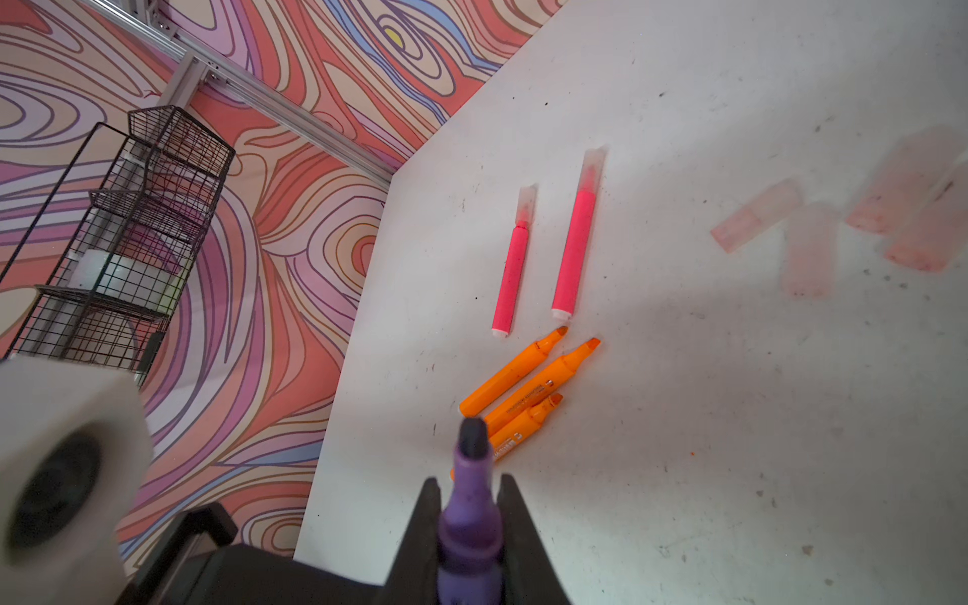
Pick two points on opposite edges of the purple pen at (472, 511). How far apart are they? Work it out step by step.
True span ≈ 1.2 cm
Edge pixels: (443, 511), (498, 511)
Span in the image = 498 − 443 = 55 px
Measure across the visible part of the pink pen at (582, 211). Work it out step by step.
True span ≈ 13.8 cm
Edge pixels: (560, 319), (596, 149)
Span in the image = √((596 − 560)² + (319 − 149)²) = 174 px
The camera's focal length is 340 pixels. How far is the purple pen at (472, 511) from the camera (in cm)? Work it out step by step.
Depth = focal length × true span ÷ span in the image = 340 × 1.2 ÷ 55 = 7.4 cm
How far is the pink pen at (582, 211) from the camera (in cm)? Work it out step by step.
Depth = focal length × true span ÷ span in the image = 340 × 13.8 ÷ 174 = 27.0 cm
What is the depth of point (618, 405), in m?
0.21
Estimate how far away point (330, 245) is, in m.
0.70
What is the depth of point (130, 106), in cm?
54.0
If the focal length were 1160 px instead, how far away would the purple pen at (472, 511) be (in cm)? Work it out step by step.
Depth = focal length × true span ÷ span in the image = 1160 × 1.2 ÷ 55 = 25.3 cm
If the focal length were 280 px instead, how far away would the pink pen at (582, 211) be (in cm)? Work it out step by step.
Depth = focal length × true span ÷ span in the image = 280 × 13.8 ÷ 174 = 22.2 cm
